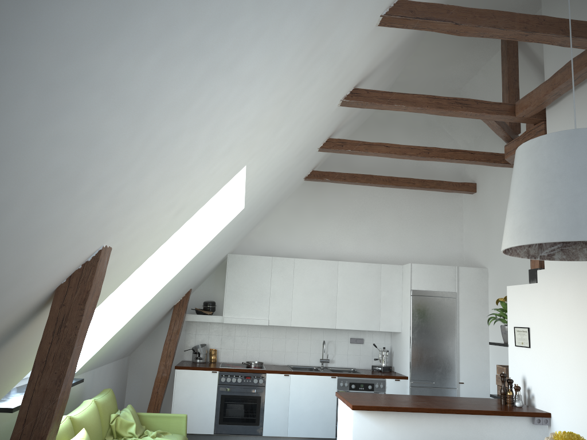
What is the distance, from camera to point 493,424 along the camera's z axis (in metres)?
4.20

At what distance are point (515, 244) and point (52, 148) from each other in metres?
1.91

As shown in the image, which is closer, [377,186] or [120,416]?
[120,416]

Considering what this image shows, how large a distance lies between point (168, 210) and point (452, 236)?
18.9 feet

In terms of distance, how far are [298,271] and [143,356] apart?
2398 mm

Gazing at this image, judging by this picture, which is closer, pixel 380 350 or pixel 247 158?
pixel 247 158

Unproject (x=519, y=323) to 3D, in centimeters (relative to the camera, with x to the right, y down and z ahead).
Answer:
(213, 98, 480)

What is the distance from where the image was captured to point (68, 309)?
2.28 meters

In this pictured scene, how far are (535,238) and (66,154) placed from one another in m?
1.86

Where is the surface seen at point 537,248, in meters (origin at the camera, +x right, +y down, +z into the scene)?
(1.29, 0.15, 2.69)

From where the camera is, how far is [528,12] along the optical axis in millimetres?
5196

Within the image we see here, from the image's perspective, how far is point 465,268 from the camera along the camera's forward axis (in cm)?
679

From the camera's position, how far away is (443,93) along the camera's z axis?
7.12m

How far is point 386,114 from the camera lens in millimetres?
7886

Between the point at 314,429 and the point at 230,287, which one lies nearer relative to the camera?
the point at 314,429

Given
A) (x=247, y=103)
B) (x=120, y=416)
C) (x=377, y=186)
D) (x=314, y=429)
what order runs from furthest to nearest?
1. (x=377, y=186)
2. (x=314, y=429)
3. (x=120, y=416)
4. (x=247, y=103)

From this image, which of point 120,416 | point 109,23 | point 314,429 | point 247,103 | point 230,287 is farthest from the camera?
point 230,287

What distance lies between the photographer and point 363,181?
23.6ft

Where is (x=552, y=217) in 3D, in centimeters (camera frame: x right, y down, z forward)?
(110, -1, 216)

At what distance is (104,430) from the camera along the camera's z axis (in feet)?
13.9

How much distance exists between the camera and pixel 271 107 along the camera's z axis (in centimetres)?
285

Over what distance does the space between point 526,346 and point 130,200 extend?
3931mm

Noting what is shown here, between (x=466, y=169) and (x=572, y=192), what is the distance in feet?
19.0
